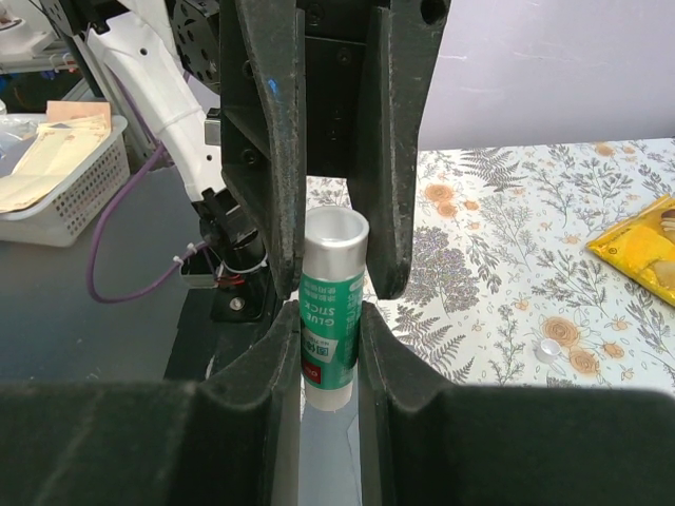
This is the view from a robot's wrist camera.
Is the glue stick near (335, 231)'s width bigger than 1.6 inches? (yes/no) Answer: No.
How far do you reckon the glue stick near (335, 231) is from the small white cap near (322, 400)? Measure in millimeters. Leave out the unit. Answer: 62
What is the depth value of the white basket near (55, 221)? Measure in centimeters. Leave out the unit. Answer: 60.6
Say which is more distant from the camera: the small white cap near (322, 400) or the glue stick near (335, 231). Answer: small white cap
